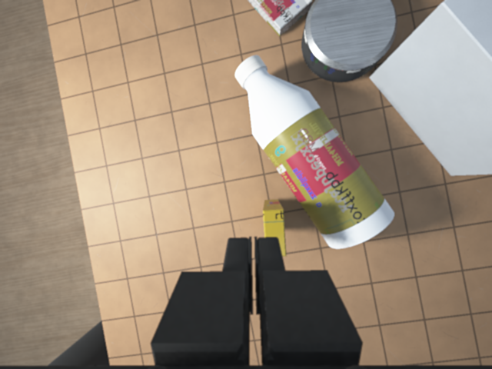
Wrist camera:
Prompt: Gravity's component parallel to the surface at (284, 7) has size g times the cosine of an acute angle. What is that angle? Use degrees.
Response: 90°

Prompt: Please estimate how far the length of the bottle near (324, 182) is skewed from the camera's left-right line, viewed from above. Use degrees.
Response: 56°

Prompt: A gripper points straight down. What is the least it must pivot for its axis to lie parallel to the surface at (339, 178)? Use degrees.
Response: 85°

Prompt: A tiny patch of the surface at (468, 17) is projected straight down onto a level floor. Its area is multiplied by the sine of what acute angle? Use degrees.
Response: 90°

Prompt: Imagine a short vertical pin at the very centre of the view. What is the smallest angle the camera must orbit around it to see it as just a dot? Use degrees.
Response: 6°

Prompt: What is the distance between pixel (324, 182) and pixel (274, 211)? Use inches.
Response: 2in

